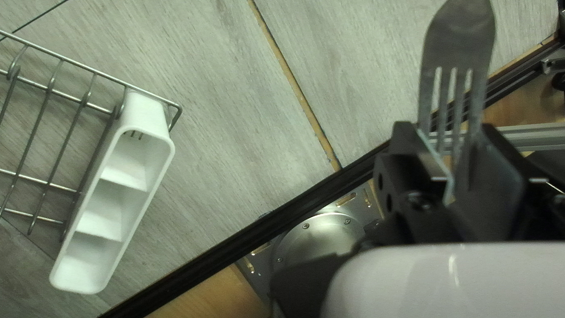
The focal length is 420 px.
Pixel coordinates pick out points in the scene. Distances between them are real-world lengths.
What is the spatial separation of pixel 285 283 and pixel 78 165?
1.160 ft

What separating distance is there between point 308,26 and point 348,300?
1.193 feet

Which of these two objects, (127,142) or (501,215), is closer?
(501,215)

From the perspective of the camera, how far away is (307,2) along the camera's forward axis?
0.392 m

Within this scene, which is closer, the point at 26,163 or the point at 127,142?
the point at 127,142

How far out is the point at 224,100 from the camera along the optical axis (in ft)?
1.354

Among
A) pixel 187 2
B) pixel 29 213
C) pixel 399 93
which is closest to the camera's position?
pixel 187 2

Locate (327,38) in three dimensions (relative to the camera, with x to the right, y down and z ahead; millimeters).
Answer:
(45, -120, 415)

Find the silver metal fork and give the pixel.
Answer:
(461, 39)

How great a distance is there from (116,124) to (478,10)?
26.1 cm

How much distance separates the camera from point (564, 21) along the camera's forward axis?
1.601 feet

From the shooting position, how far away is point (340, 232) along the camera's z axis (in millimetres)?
488

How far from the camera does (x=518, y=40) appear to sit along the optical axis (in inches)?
19.23

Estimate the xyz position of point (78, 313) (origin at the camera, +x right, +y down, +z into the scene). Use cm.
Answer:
(-23.5, 17.7, 47.7)

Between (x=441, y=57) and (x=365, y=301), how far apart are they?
128 millimetres

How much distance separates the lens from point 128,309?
484 millimetres

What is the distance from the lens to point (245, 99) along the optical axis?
41.9 centimetres

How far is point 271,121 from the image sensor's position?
17.29 inches
